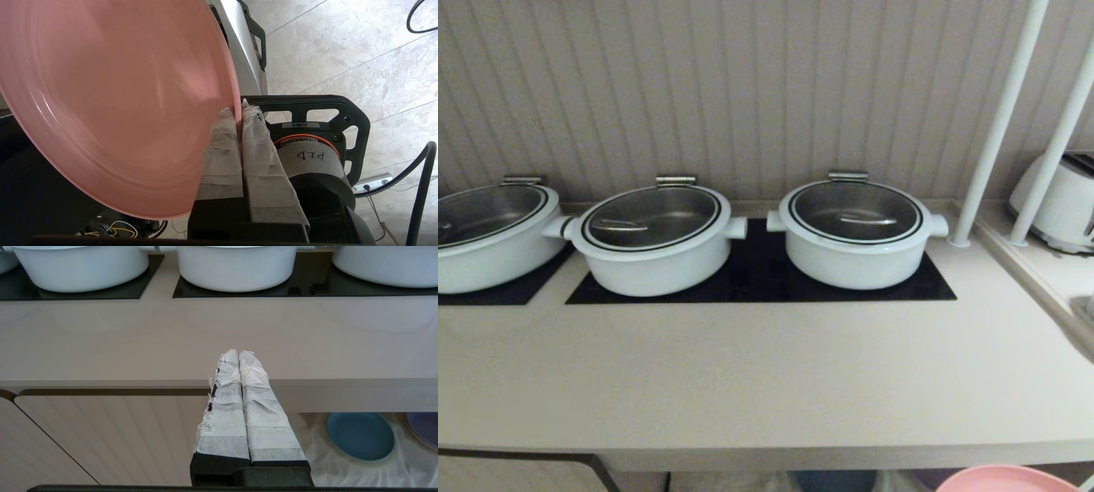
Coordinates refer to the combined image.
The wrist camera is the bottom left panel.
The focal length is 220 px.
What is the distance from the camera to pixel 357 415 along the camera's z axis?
0.747 meters

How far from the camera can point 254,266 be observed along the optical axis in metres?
0.487

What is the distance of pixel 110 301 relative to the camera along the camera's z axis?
0.516 metres

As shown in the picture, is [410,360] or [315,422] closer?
[410,360]

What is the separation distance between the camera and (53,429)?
410 millimetres

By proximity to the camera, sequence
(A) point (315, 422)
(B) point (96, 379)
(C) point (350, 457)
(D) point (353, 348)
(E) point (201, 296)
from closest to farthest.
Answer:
(B) point (96, 379) < (D) point (353, 348) < (E) point (201, 296) < (C) point (350, 457) < (A) point (315, 422)

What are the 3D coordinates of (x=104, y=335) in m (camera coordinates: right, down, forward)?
(-0.216, -0.068, 0.416)

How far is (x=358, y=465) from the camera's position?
65.3 cm

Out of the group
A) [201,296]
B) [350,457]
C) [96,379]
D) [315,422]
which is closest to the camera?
[96,379]

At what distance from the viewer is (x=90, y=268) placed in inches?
20.06

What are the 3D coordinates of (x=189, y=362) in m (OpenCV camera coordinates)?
(-0.048, -0.014, 0.355)

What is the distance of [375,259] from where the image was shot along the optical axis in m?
0.532

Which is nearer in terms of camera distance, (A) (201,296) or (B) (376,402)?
(B) (376,402)

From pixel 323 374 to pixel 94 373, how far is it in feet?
1.137

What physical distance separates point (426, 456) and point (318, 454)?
310mm

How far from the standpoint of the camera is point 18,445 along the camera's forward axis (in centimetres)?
44.3

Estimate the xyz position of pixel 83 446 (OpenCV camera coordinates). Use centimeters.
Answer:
(-28.0, 15.3, 45.3)

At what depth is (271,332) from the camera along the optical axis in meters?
0.417

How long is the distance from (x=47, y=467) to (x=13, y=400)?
236 millimetres

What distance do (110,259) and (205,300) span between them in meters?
0.245

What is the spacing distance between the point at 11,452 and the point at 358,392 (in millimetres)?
677

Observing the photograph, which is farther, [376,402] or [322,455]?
[322,455]

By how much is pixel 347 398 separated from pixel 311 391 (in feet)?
0.221
